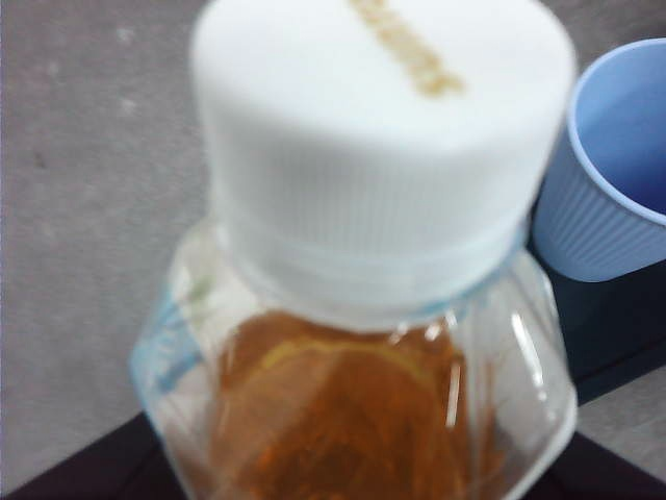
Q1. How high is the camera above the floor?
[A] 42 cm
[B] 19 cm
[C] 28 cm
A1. C

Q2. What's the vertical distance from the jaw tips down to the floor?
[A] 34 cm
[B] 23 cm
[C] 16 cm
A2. C

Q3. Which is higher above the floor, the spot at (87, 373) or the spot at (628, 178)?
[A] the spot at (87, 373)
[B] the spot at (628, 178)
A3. B

